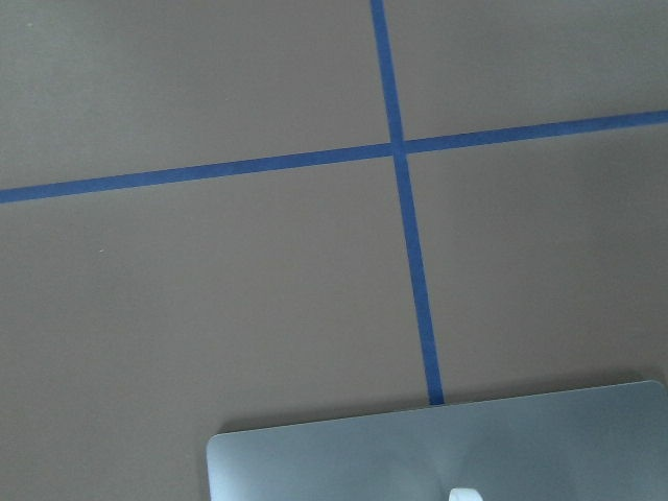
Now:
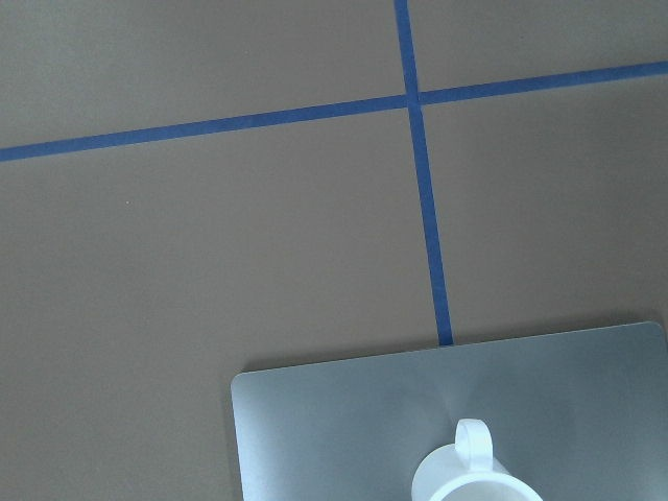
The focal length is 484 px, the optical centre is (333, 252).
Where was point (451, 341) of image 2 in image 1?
[442, 400]
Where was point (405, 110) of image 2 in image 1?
[390, 158]
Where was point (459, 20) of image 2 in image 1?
[445, 69]
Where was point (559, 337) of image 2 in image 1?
[556, 396]
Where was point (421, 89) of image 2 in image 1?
[405, 137]
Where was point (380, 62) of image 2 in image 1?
[365, 109]
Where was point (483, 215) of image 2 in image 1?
[473, 266]
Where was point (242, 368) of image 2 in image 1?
[219, 429]
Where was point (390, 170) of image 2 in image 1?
[376, 219]
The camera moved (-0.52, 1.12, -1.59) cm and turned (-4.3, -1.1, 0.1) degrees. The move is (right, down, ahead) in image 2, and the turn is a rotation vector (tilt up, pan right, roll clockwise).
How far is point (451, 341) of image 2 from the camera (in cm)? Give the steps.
Match in image 1: (442, 400)
Lens distortion: small
Corrected for the turn = (442, 400) rotated by (4.3, 1.1, -0.1) degrees = (450, 361)
Shift in y = 361 - 341 = 20 px
Pixels from centre = 361 - 252 = 109 px
Depth = (focal length × move down - pixels from centre × move ahead) / shift = (484 × 1.12 - 109 × (-1.59)) / 20 = (542.08 - (-173.31)) / 20 = 715.39 / 20 = 35.8 cm
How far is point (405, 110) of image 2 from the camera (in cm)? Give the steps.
Match in image 1: (390, 158)
Lens distortion: small
Corrected for the turn = (390, 158) rotated by (4.3, 1.1, -0.1) degrees = (400, 119)
Shift in y = 119 - 110 = 9 px, too small to triangulate
Depth by eye ≈ 35.9 cm
